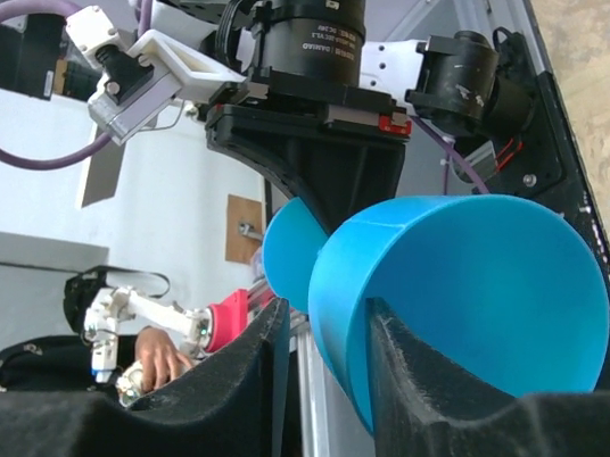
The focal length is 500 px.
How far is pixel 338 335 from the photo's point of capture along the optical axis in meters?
0.142

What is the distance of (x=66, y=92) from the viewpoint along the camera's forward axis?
9.314 ft

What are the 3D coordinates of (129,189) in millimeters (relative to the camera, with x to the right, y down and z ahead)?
(-938, -207, 2712)

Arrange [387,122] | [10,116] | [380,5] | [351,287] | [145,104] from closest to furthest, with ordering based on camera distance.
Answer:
[351,287] → [145,104] → [387,122] → [380,5] → [10,116]

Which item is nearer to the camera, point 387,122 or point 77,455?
point 77,455

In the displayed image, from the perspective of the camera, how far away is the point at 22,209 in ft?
7.832

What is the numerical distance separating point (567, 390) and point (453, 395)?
0.108m

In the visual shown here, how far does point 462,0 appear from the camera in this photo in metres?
0.676

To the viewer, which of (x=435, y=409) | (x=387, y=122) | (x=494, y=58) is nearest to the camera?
(x=435, y=409)

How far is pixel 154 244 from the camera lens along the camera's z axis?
2.642 meters

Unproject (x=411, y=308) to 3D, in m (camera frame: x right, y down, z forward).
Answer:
(0.036, 0.027, 0.163)

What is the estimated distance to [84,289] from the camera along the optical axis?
2.390 m

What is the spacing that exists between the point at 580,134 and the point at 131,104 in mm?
431

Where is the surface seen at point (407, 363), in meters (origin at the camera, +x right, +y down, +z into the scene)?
(0.019, 0.024, 0.088)

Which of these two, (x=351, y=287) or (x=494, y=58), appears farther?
(x=494, y=58)

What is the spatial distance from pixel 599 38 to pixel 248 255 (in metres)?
2.492

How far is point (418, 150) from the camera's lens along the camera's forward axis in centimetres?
69.2

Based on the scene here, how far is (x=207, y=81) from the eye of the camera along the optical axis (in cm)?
24.3

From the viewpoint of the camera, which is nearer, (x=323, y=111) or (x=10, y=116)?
(x=323, y=111)

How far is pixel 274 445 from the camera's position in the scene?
10.3 cm

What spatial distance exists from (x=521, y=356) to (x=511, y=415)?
0.140m

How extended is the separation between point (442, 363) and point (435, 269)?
0.075 metres

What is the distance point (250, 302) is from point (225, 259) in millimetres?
1753
